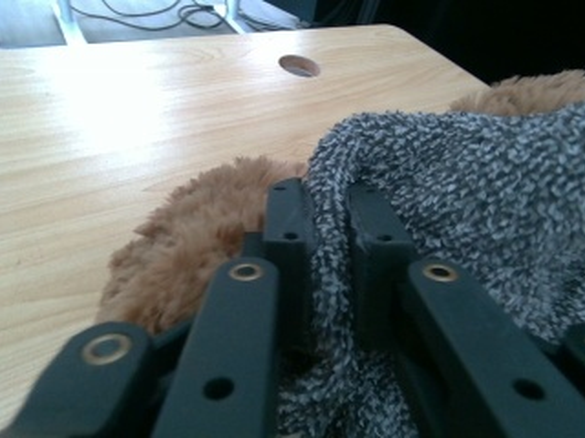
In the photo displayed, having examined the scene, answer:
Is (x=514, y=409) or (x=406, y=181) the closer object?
(x=514, y=409)

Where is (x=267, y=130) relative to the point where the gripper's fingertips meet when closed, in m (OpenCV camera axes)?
(-0.032, -0.086, 0.239)

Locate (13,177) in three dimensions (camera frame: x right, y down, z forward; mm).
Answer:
(-180, -27, 257)

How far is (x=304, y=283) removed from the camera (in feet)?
0.278

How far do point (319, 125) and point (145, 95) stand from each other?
0.158m

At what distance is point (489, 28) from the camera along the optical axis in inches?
49.98

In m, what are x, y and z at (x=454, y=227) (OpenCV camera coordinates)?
(0.043, 0.002, 0.105)

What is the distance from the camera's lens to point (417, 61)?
1.774 feet

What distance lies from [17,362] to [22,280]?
0.151ft

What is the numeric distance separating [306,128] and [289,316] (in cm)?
30.3

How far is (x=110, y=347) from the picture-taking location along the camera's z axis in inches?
2.40

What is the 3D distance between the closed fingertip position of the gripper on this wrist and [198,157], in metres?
0.219

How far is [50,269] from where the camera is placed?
0.218m

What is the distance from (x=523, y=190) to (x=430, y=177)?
2.3 cm

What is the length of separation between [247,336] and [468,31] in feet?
5.098

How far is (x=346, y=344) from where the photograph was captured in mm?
87

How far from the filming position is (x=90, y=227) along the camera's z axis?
0.243m

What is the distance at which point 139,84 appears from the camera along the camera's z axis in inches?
14.10

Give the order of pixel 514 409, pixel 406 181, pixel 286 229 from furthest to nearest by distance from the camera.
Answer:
pixel 406 181 → pixel 286 229 → pixel 514 409

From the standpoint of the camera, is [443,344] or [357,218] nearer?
[443,344]

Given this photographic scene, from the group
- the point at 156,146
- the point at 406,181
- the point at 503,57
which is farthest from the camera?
the point at 503,57

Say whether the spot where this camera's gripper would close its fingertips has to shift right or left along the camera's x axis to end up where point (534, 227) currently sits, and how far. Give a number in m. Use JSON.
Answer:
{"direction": "right", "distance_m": 0.053}

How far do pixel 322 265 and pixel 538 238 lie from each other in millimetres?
60

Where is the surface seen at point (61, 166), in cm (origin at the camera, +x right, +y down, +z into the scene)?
(-15.8, -3.6, 27.1)

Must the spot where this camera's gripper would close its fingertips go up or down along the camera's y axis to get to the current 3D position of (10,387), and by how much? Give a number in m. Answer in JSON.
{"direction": "down", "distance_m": 0.068}

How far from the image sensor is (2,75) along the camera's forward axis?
1.067ft

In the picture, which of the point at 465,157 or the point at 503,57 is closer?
the point at 465,157
